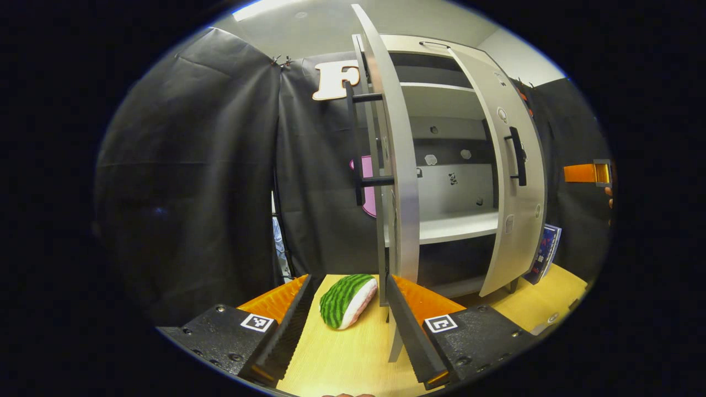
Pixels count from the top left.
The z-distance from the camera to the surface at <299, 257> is 0.742 m.
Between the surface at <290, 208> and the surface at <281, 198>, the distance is 0.065 m.
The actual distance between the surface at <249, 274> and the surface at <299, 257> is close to 0.264 m.
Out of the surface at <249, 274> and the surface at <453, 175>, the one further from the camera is the surface at <453, 175>.
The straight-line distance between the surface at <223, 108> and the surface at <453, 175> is 0.898 m.
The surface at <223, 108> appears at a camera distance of 0.410 m.
